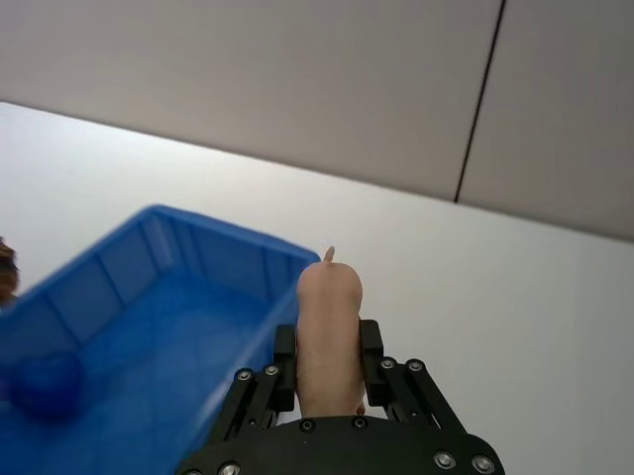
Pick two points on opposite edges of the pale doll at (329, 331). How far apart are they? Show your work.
Real size ≈ 2.6 cm
Opposite edges: (297, 333), (359, 331)
Apparent size = sqrt((359 - 297)^2 + (333 - 331)^2) = 62 px
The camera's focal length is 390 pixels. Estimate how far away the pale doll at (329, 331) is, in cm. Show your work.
Distance = focal length * real size / apparent size = 390 * 2.6 / 62 = 16.4 cm
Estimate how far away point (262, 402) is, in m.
0.13
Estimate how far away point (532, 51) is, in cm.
35.8
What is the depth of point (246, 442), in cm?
10.8
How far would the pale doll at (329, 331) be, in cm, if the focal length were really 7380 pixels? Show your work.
Distance = focal length * real size / apparent size = 7380 * 2.6 / 62 = 309.5 cm
